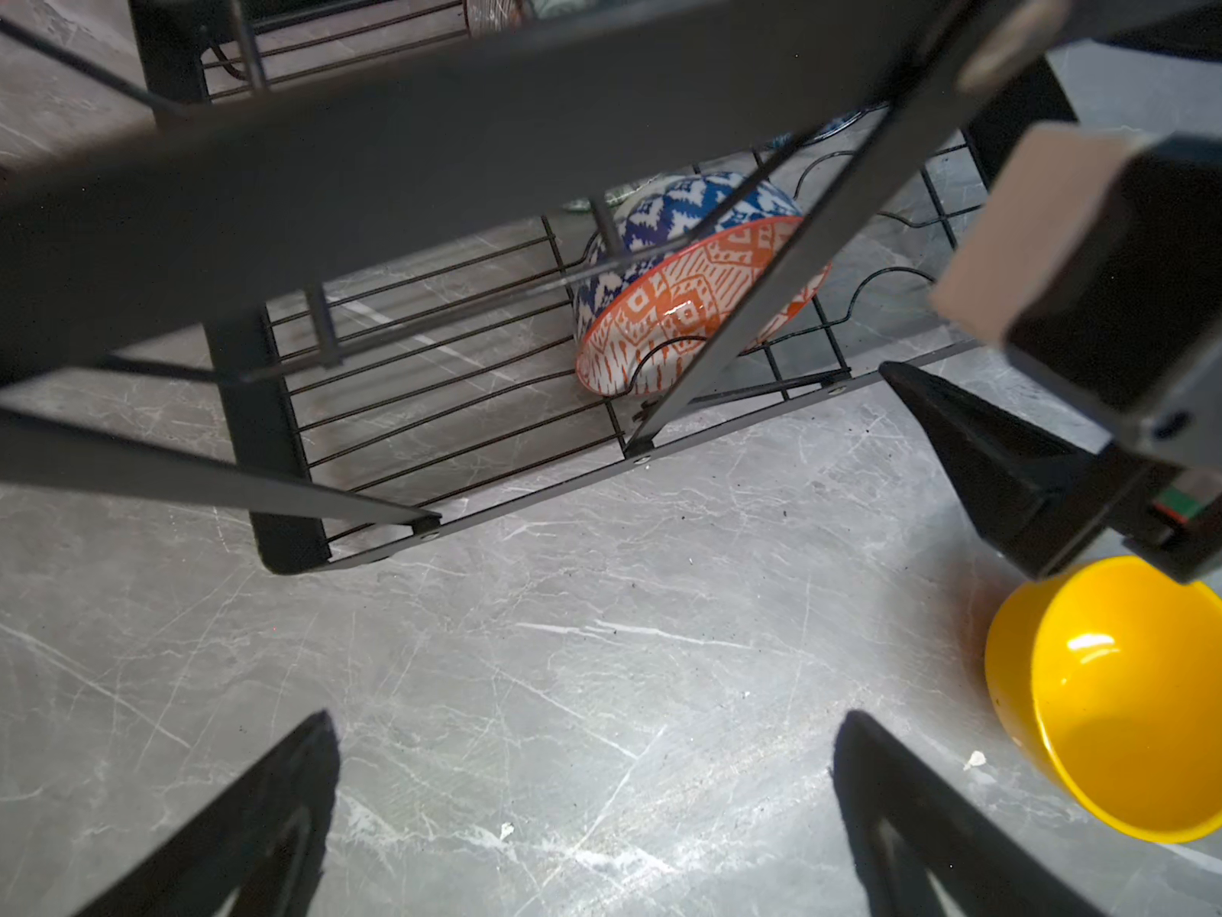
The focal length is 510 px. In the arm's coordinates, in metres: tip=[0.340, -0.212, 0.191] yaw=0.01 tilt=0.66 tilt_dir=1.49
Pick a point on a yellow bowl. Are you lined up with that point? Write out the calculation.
Yellow bowl: at (1124, 679)
Where the gripper would land if lowered straight down: (562, 622)
Gap right in the picture ≈ 0.287 m
Gap up in the picture ≈ -0.028 m
Picture right, in the arm's axes = (cos(yaw), sin(yaw)) = (cos(0.01), sin(0.01)) = (1.000, 0.010)
Picture up, in the arm's axes = (-sin(yaw), cos(yaw)) = (-0.010, 1.000)
Move = gap right × picture right + gap up × picture up = 0.287 × (1.000, 0.010) + (-0.028) × (-0.010, 1.000) = (0.287, -0.025) m
Goal = tip + move = (0.340, -0.212) + (0.287, -0.025) = (0.627, -0.237) m
Length of the move = √(0.287² + (-0.025)²) = 0.288 m
Lined up (within 0.02 m)? 0.288 ≥ 0.02, so no
